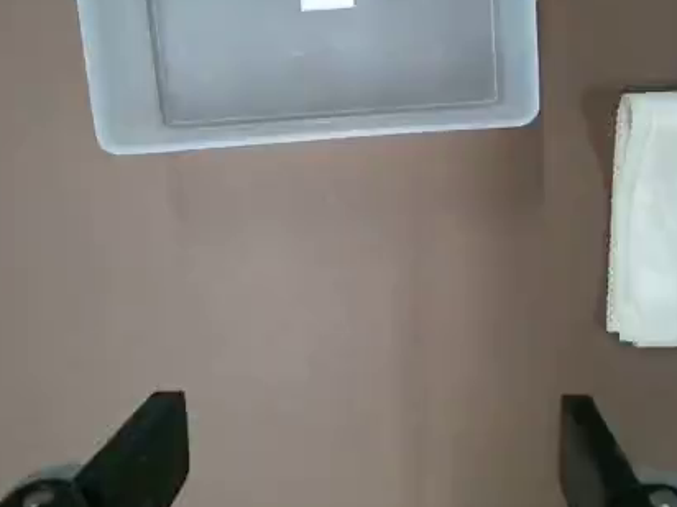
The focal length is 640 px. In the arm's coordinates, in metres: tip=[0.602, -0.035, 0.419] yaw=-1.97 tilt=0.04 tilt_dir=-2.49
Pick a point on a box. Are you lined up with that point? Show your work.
Box: at (294, 132)
Going straight down, the gripper lands at: (395, 186)
Gap right in the picture ≈ -0.075 m
Gap up in the picture ≈ 0.053 m
Picture right, in the arm's axes = (cos(yaw), sin(yaw)) = (cos(-1.97), sin(-1.97)) = (-0.389, -0.921)
Picture up, in the arm's axes = (-sin(yaw), cos(yaw)) = (0.921, -0.389)
Move = gap right × picture right + gap up × picture up = -0.075 × (-0.389, -0.921) + 0.053 × (0.921, -0.389) = (0.078, 0.048) m
New position = tip + move = (0.602, -0.035) + (0.078, 0.048) = (0.680, 0.013) m
Length of the move = √(0.078² + 0.048²) = 0.092 m
Lined up (within 0.02 m)? 0.092 ≥ 0.02, so no
